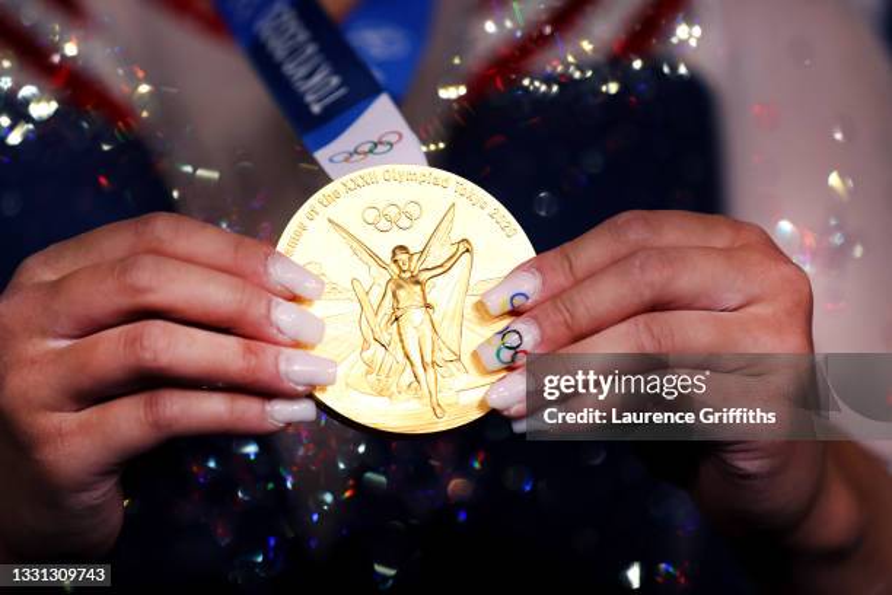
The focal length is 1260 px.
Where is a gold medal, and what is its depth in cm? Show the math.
Position in the image: (405, 290)
Edge pixels: (397, 165), (414, 430)
Size in the image = √((414 - 397)² + (430 - 165)²) = 266 px
True size ≈ 8.5 cm
Depth = focal length · true size / size in the image = 1260 · 8.5 / 266 = 40.3 cm
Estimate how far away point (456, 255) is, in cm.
40.9
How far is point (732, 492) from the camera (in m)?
0.42
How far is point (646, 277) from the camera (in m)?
0.38
